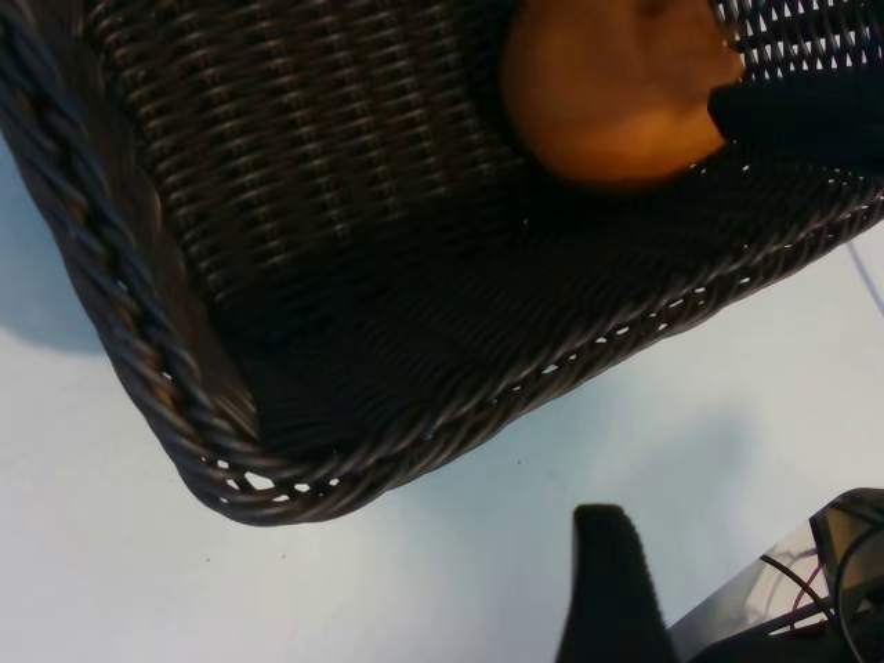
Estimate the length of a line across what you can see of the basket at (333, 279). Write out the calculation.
Actual size ≈ 18.1 cm
Edges: (65, 262), (808, 262)
Apparent size = 808 - 65 = 743 px
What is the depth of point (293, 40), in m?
0.19
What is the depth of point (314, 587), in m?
0.22
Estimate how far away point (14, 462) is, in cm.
18.1
